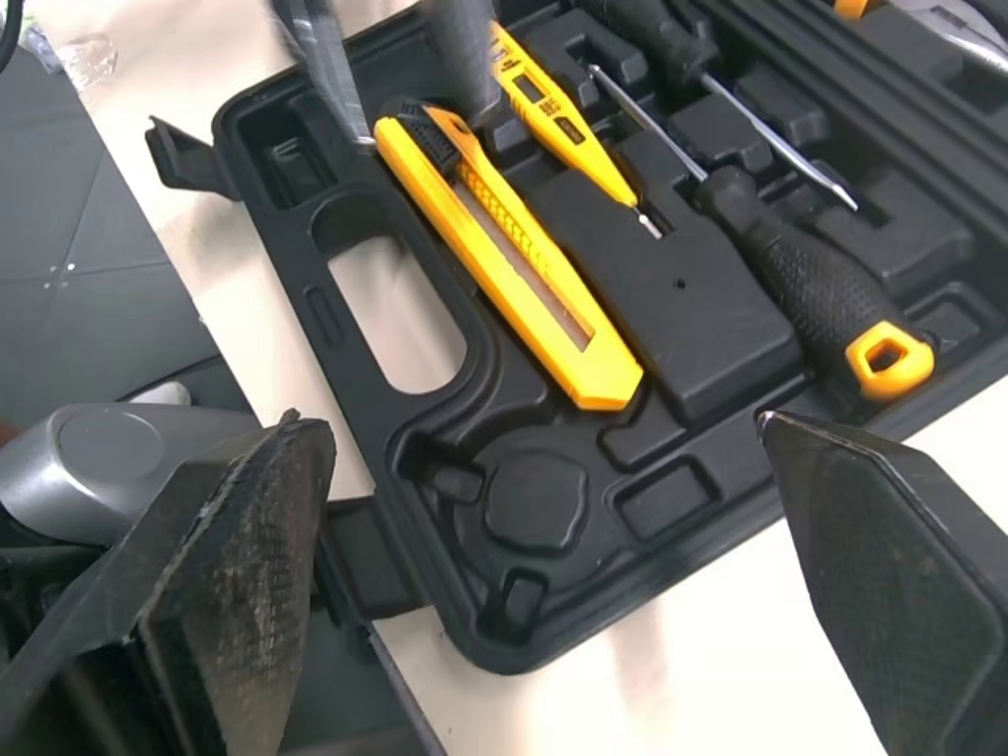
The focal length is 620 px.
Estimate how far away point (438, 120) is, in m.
0.221
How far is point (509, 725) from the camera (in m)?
0.163
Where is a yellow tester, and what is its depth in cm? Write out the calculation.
Location: (558, 114)
Opposite edges: (536, 136), (575, 107)
Span in pixels = √((575 − 536)² + (136 − 107)²) = 49 px
Actual span ≈ 1.7 cm
Depth = focal length × actual span ÷ span in pixels = 620 × 1.7 ÷ 49 = 21.5 cm
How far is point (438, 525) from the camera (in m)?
0.163
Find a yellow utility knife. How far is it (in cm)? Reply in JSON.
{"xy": [514, 260], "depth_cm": 20.0}
